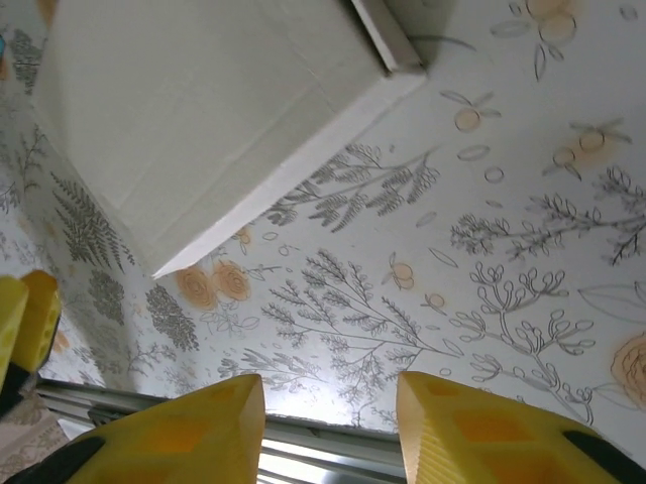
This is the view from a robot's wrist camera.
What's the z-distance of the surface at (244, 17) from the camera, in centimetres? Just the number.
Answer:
14.2
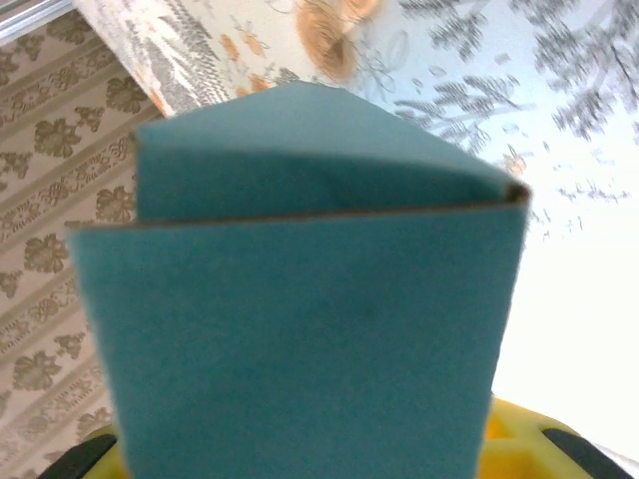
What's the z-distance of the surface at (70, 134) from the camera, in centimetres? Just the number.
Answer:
65.6
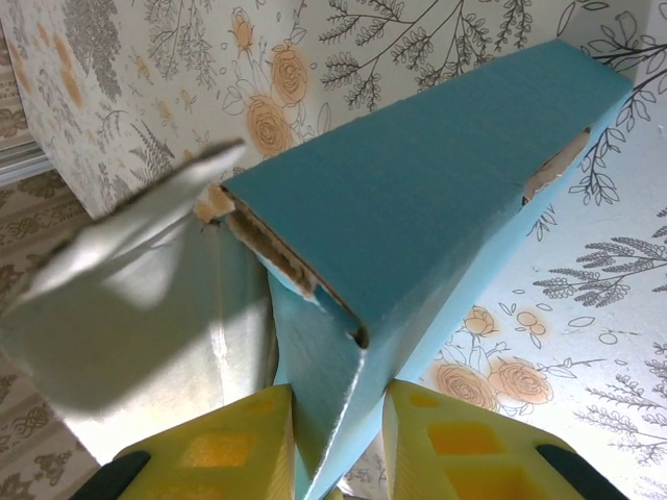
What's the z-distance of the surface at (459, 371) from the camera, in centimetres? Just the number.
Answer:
23.6
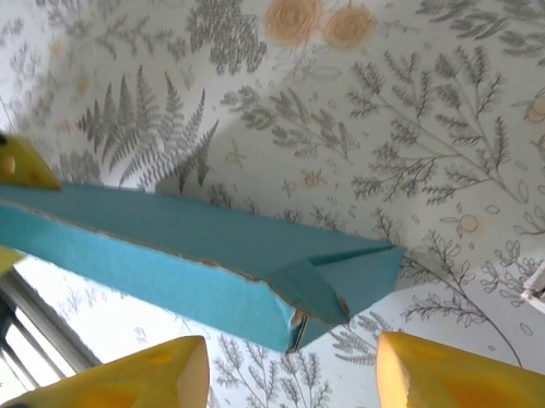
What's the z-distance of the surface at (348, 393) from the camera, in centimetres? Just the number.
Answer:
25.4
